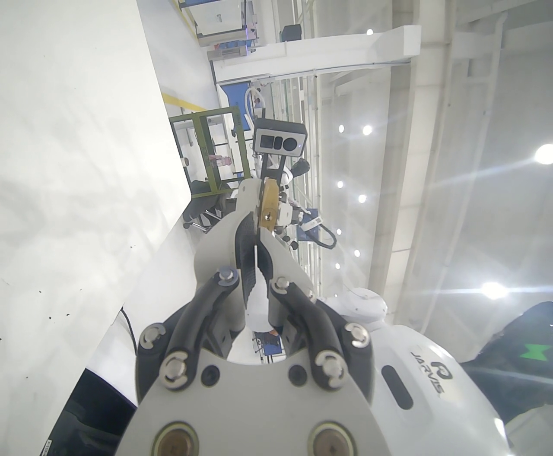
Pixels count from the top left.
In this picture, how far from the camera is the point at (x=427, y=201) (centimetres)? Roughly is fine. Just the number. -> 357
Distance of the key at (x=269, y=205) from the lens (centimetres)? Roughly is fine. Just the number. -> 17
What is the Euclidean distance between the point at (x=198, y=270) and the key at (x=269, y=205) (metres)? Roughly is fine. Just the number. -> 0.08
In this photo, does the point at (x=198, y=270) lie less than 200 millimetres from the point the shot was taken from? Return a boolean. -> True
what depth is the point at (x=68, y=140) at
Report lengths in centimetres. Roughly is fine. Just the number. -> 25
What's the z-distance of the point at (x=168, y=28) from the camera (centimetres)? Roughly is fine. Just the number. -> 248
